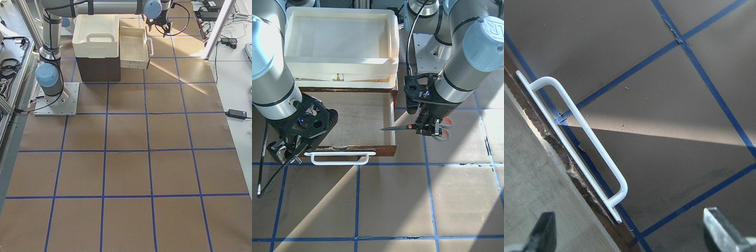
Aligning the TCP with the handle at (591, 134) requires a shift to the left.
